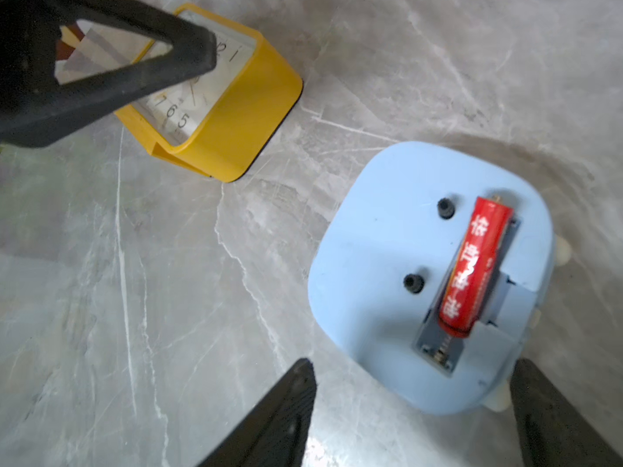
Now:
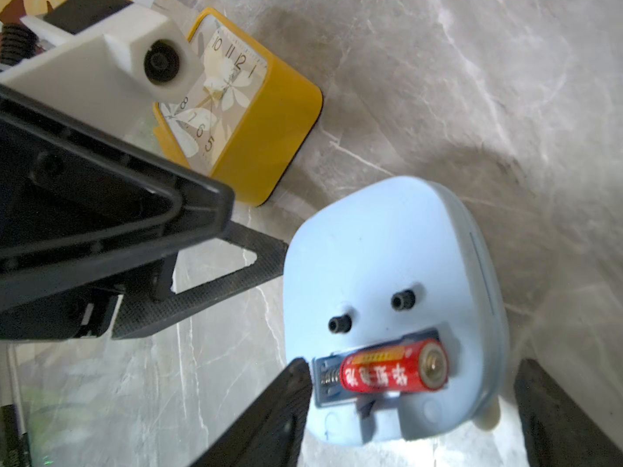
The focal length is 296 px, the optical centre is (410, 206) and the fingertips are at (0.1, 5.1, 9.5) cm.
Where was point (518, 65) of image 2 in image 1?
[475, 46]
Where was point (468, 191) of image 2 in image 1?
[443, 138]
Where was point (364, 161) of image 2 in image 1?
[347, 128]
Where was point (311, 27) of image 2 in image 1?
[289, 29]
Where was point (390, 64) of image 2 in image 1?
[367, 52]
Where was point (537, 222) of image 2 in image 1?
[500, 151]
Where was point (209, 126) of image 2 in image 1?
[183, 105]
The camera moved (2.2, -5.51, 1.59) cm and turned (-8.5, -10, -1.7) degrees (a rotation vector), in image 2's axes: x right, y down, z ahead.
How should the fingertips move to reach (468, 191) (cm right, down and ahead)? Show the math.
Same point in image 1: (443, 138)
Lens distortion: small
Corrected for the turn = (443, 138) rotated by (8.5, 10, 1.7) degrees = (503, 88)
Disparity in y = 88 − 191 = -103 px
Pixels from centre = 88 − 206 = -118 px
Depth = (focal length × move down − pixels from centre × move ahead) ÷ disparity = (296 × (-5.51) − (-118) × 1.59) ÷ (-103) = (-1630.96 − (-187.62)) ÷ (-103) = -1443.34 ÷ (-103) = 14.0 cm
Right of the camera = (x − centre x) × depth ÷ focal length = (468 − 410) × 14.0 ÷ 296 = 2.7 cm
Down from the camera = (y − centre y) × depth ÷ focal length = (191 − 206) × 14.0 ÷ 296 = -0.7 cm
Offset = (right, down, depth) − fingertips = (2.7, -0.7, 14.0) − (0.1, 5.1, 9.5) = (2.6, -5.8, 4.5) cm
Between the fingers? no
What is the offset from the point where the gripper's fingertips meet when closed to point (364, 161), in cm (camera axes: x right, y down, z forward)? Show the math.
Same point in image 1: (347, 128)
Lens distortion: small
Corrected for the turn = (347, 128) rotated by (8.5, 10, 1.7) degrees = (401, 80)
Disparity in y = 80 − 161 = -81 px
Pixels from centre = 80 − 206 = -126 px
Depth = (focal length × move down − pixels from centre × move ahead) ÷ disparity = (296 × (-5.51) − (-126) × 1.59) ÷ (-81) = (-1630.96 − (-200.34)) ÷ (-81) = -1430.62 ÷ (-81) = 17.7 cm
Right of the camera ≈ -2.7 cm
Down from the camera ≈ -2.5 cm
Offset = (right, down, depth) − fingertips = (-2.7, -2.5, 17.7) − (0.1, 5.1, 9.5) = (-2.8, -7.6, 8.2) cm
Between the fingers? no
